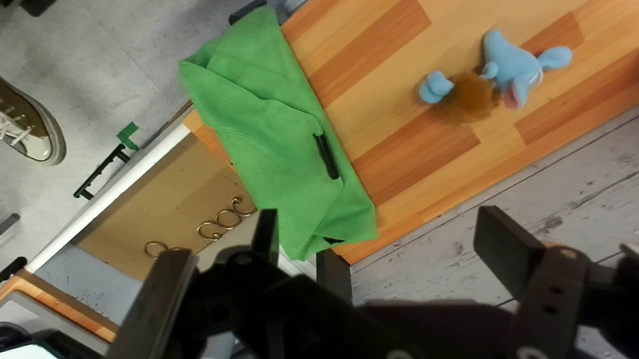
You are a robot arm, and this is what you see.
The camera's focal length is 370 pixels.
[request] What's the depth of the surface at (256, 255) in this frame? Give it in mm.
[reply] 116
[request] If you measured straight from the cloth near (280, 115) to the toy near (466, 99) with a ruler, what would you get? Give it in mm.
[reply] 155
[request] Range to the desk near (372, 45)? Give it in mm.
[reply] 297
